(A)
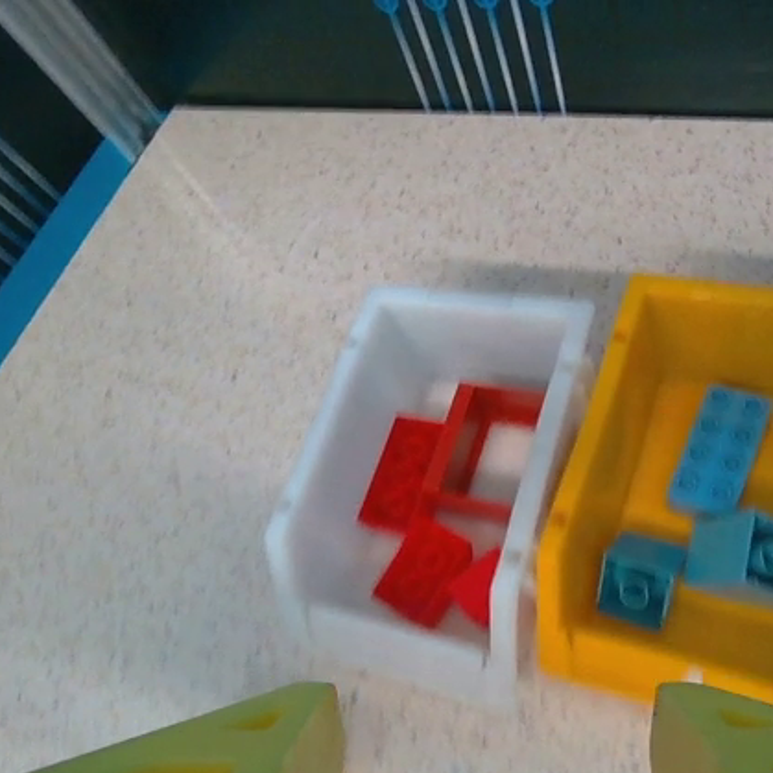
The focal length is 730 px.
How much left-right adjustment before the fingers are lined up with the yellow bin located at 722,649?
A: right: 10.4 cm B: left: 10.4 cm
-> A
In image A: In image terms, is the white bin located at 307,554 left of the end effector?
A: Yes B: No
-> A
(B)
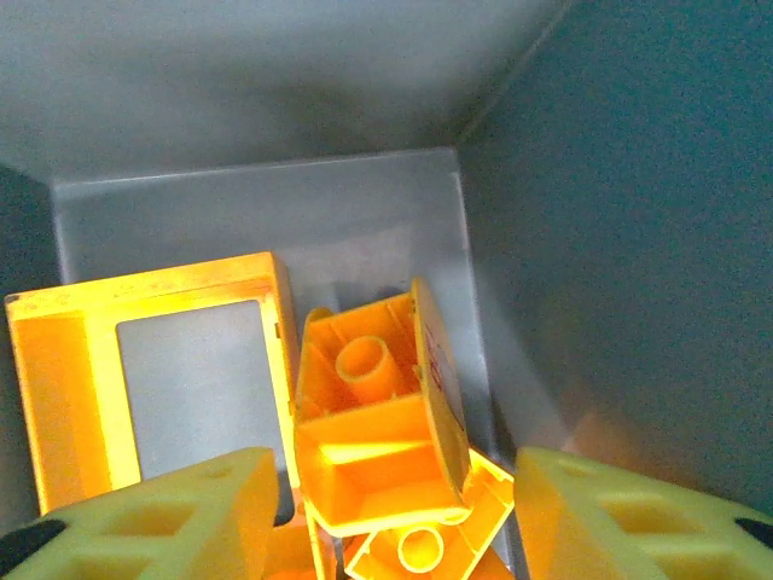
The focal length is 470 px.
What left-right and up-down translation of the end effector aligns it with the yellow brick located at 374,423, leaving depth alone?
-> left: 0.4 cm and up: 0.2 cm
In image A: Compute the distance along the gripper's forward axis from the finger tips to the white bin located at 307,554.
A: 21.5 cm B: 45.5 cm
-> A
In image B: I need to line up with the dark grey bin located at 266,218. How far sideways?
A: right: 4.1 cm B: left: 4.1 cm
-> B
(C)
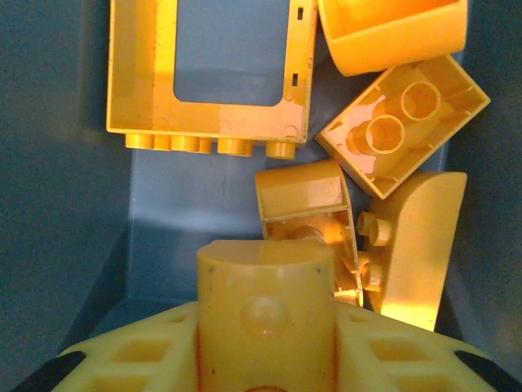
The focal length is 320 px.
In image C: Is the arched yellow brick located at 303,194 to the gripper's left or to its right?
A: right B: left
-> A
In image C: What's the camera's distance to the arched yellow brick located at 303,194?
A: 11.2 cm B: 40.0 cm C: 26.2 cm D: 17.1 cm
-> A
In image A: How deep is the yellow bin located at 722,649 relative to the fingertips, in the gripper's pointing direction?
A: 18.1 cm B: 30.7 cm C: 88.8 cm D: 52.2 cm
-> A
